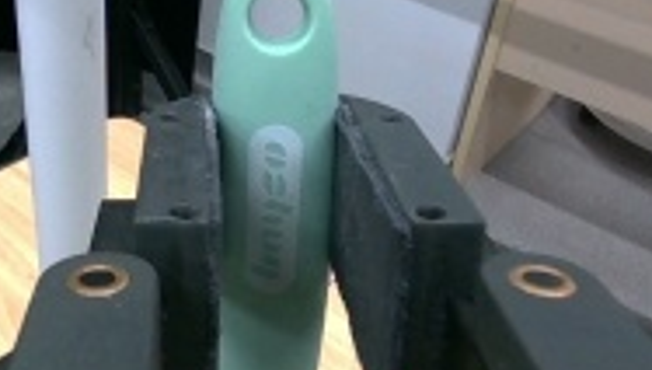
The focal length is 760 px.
### Range to point (301, 57) in cm? Answer in a sentence.
I'd estimate 9.5 centimeters.

### What is the depth separation between the spatula handle at (277, 165) and point (646, 5), the farther of the two in cm? Tell me briefly.
Approximately 124.3 centimeters.

### Estimate the camera's range to point (486, 47). In cm, please. Answer in a sentence.
Its depth is about 152.6 centimeters.

### What's the distance from my viewpoint to point (176, 284) in cm? Tell me briefly.
Somewhere near 7.6 centimeters.

### Please report how much more distance separates the camera from point (643, 200) than from point (67, 242). In cm, please. Answer in a sentence.
My estimate is 163.2 centimeters.

### Please estimate how far the spatula handle at (277, 165) lies from point (176, 284). In cm, please. Answer in a sentence.
My estimate is 3.0 centimeters.

